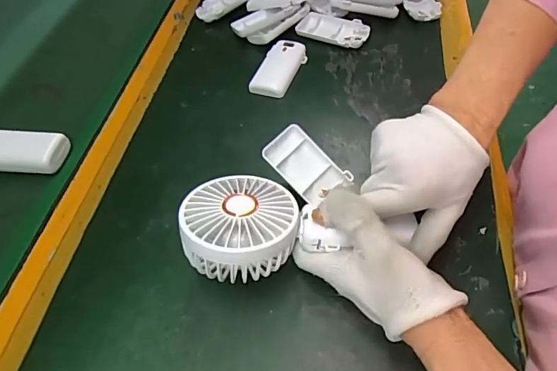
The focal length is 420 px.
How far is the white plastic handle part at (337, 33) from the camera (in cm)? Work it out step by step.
Endpoints: (296, 24), (368, 37)
Physical size ≈ 9.8 cm
Size in pixels = sqrt((368 - 296)^2 + (37 - 24)^2) = 73 px
Distance = focal length * physical size / size in pixels = 420 * 9.8 / 73 = 56.4 cm
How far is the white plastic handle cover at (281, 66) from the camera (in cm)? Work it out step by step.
Endpoints: (296, 41), (260, 95)
Physical size ≈ 8.1 cm
Size in pixels = sqrt((296 - 260)^2 + (95 - 41)^2) = 65 px
Distance = focal length * physical size / size in pixels = 420 * 8.1 / 65 = 52.3 cm
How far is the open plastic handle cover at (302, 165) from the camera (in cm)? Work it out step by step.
Endpoints: (286, 128), (345, 186)
Physical size ≈ 7.7 cm
Size in pixels = sqrt((345 - 286)^2 + (186 - 128)^2) = 83 px
Distance = focal length * physical size / size in pixels = 420 * 7.7 / 83 = 39.0 cm
